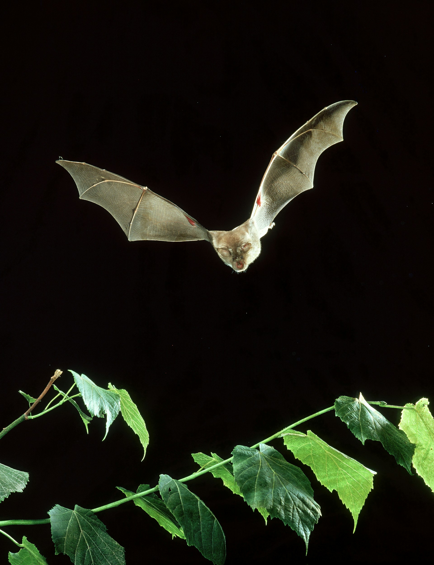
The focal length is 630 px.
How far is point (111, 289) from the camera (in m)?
0.522
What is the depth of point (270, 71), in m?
0.534
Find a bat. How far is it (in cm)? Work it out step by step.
Location: (185, 226)
Opposite edges: (81, 197), (341, 140)
Span in pixels = √((341 − 81)² + (197 − 140)²) = 266 px
Actual span ≈ 21.5 cm
Depth = focal length × actual span ÷ span in pixels = 630 × 21.5 ÷ 266 = 50.9 cm
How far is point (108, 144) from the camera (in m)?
0.525
